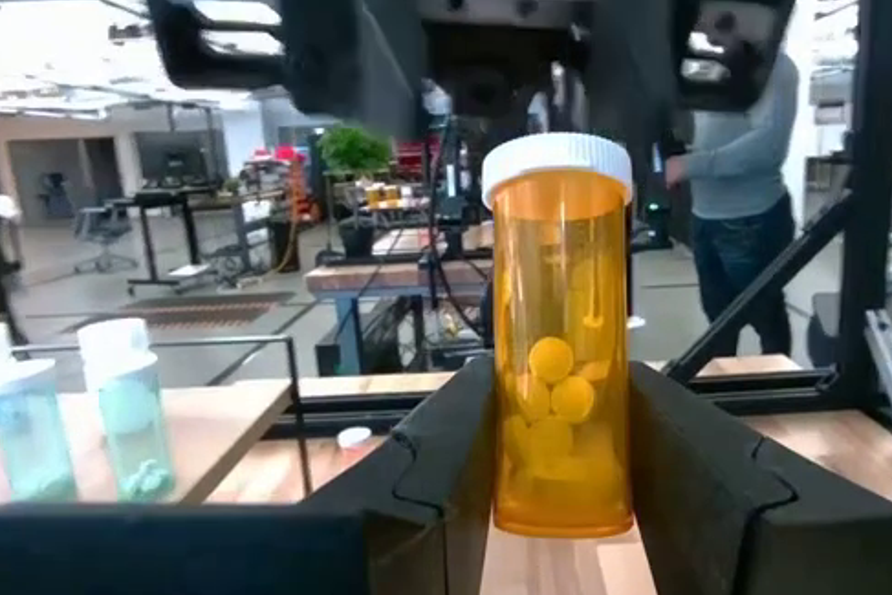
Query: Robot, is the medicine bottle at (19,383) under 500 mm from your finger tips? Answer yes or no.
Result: yes
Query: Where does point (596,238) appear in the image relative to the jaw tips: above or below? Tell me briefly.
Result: In the image, point (596,238) is above the jaw tips.
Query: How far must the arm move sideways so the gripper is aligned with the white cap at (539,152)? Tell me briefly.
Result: Looks like 6 mm left.
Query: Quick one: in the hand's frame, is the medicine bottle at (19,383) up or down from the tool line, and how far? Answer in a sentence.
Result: You'd move 71 mm down.
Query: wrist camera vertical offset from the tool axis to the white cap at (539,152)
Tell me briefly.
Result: Around 43 mm up, I think.
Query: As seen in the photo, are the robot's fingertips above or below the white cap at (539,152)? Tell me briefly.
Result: The robot's fingertips appear below the white cap at (539,152) in the photo.
